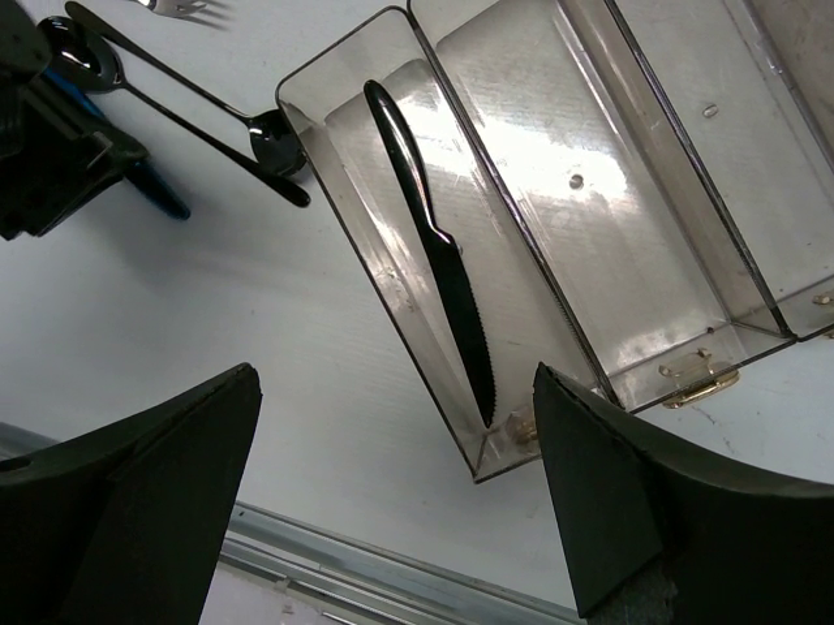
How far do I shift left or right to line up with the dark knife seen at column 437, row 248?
1.7 cm to the right
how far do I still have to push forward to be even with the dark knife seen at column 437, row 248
approx. 14.7 cm
